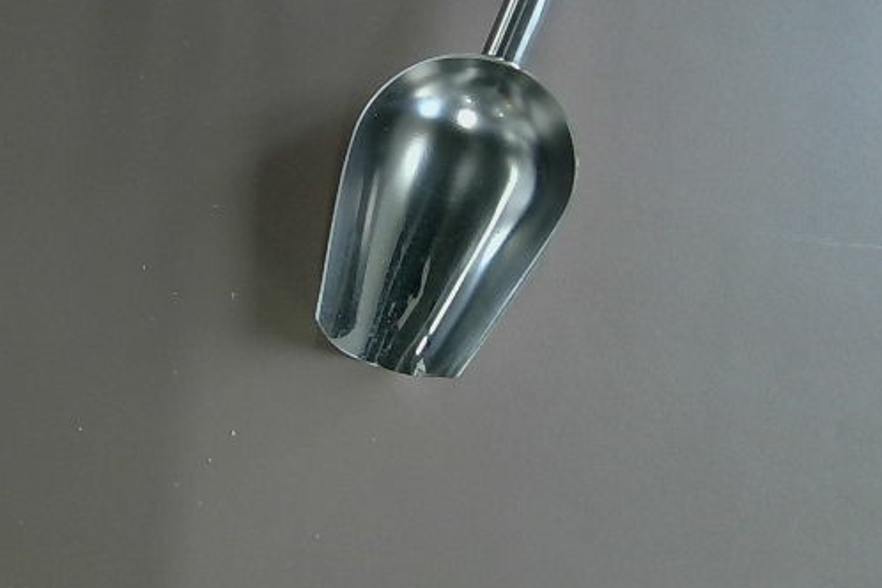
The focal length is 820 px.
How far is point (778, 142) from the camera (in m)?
0.395
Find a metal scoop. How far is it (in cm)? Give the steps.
Pixel: (459, 167)
Edges: (395, 76), (570, 135)
Size in pixels = √((570 - 395)² + (135 - 76)²) = 185 px
Real size ≈ 7.8 cm
Depth = focal length × real size / size in pixels = 820 × 7.8 / 185 = 34.6 cm
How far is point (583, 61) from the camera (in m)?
0.393
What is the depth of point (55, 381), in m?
0.379
